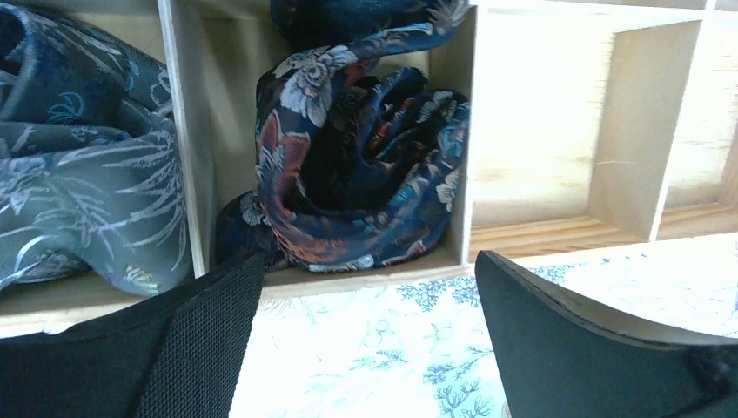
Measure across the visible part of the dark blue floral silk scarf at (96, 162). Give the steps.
Real size ≈ 9.4 cm
Opposite edges: (96, 29), (96, 271)
Apparent size = 271 - 29 = 242 px
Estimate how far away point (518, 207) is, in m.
0.228
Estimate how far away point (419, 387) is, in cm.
25.3
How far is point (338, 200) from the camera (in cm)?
15.1
